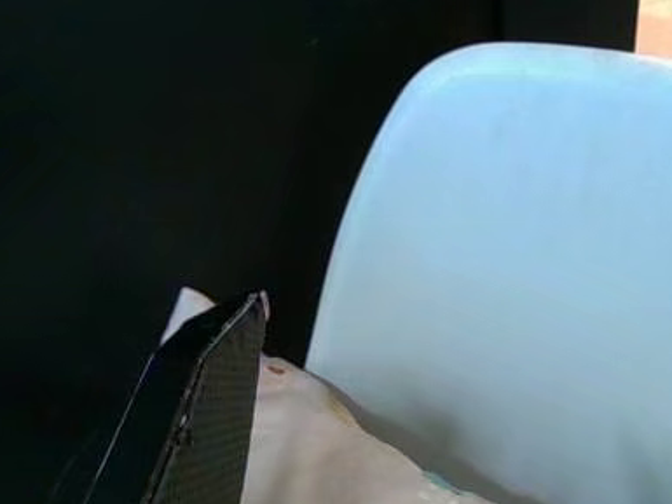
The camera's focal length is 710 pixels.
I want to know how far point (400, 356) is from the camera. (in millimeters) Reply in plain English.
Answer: Looking through the camera, point (400, 356) is about 500 mm away.
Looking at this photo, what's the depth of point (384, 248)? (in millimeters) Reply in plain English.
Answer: Point (384, 248) sits 497 mm from the camera.
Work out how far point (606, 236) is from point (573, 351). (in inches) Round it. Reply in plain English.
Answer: The Euclidean distance from point (606, 236) to point (573, 351) measures 3 in.
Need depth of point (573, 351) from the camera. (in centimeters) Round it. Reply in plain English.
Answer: The z-distance from the camera to point (573, 351) is 42 cm.
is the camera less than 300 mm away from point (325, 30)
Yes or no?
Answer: No
